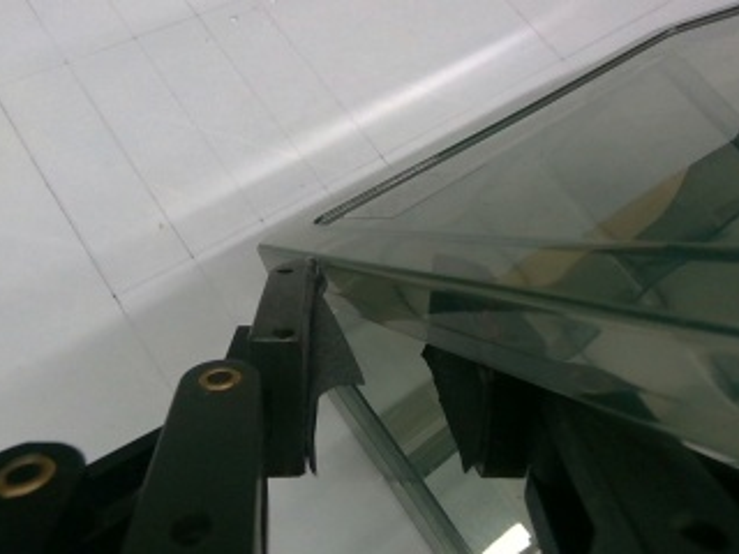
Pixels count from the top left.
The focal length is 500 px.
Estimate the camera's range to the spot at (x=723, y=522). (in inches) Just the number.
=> 2.1
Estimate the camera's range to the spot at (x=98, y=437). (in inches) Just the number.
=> 6.7
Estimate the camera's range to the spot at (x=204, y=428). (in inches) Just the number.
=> 2.4
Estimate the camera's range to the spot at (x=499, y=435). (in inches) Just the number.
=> 3.2
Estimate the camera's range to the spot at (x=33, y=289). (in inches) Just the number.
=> 7.1
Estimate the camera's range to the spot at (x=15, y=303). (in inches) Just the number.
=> 7.0
